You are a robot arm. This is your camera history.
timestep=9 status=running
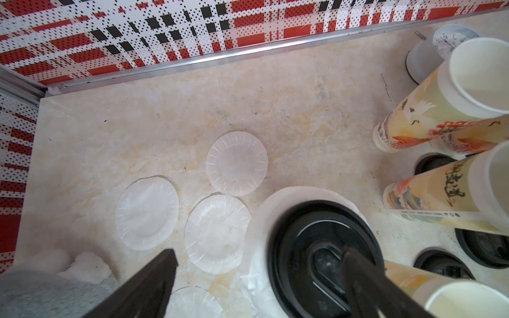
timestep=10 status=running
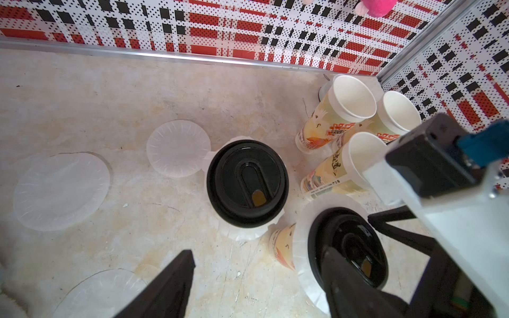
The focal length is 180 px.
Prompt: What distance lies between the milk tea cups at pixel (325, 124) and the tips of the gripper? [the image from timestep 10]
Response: It's 30.0 cm.

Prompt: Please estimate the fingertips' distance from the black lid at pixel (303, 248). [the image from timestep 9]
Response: I estimate 5.1 cm.

